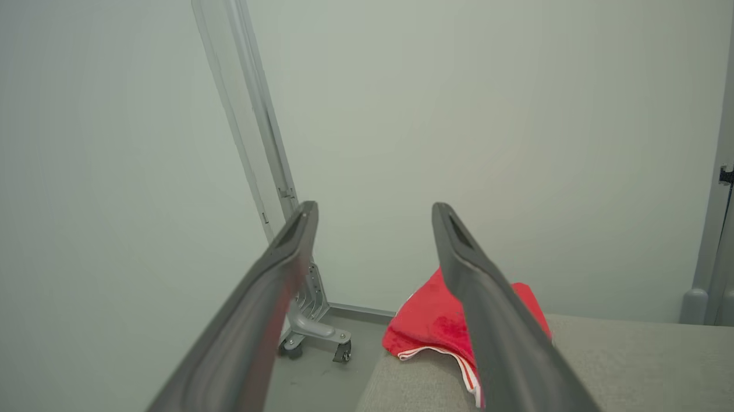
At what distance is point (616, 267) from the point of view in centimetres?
59.4

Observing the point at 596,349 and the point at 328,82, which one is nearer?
the point at 596,349

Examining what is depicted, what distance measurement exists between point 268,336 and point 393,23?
2.234 ft

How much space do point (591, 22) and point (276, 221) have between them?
0.861 metres

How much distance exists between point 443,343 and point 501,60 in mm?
524

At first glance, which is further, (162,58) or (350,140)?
(350,140)

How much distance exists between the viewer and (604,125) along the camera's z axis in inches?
20.34

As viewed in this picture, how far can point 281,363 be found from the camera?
86.1 cm

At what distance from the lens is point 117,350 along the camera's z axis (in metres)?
0.498

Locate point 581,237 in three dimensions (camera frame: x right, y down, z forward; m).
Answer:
(0.458, 0.068, 0.602)

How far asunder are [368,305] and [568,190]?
644 mm

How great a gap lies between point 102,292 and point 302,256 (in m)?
0.607

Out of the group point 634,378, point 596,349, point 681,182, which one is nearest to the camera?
point 634,378

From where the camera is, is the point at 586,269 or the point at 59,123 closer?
the point at 59,123

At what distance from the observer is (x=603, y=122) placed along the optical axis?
0.517 metres

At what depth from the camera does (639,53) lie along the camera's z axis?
0.460m

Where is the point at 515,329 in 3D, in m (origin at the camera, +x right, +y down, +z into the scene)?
(0.032, 0.027, 0.062)

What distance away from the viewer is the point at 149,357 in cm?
54.9

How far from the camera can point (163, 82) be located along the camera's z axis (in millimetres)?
558

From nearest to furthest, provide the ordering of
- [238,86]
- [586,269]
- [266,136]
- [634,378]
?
[634,378]
[586,269]
[238,86]
[266,136]

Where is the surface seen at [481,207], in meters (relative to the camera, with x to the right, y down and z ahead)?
(0.267, 0.003, 0.667)

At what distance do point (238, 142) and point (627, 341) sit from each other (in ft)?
2.746

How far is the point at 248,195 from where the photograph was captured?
0.773 metres
